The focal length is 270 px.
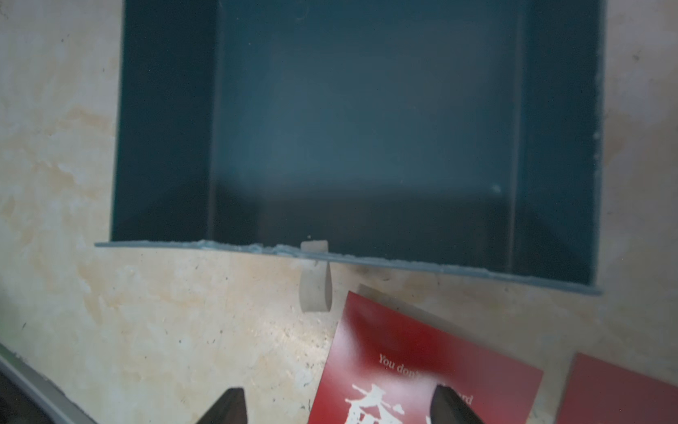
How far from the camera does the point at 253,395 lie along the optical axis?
0.160 meters

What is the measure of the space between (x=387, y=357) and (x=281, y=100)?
0.490ft

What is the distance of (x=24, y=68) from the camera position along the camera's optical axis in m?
0.256

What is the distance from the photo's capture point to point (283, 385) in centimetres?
15.5

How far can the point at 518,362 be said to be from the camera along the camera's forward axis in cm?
12.2

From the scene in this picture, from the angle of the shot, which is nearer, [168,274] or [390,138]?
[390,138]

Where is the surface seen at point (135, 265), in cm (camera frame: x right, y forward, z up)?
(-14.8, 19.7, -3.7)

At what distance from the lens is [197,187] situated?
16.7 cm

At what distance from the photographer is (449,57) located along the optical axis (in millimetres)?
144

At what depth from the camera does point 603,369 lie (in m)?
0.113

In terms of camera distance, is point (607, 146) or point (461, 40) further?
point (461, 40)

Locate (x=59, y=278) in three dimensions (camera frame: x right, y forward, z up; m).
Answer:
(-0.228, 0.220, -0.051)

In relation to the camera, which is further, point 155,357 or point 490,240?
point 155,357

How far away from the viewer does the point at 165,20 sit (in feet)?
0.478

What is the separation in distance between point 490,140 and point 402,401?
130mm

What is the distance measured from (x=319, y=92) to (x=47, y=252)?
10.16 inches

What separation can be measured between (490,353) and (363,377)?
6.4cm

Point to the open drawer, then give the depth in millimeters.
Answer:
(357, 106), 155 millimeters
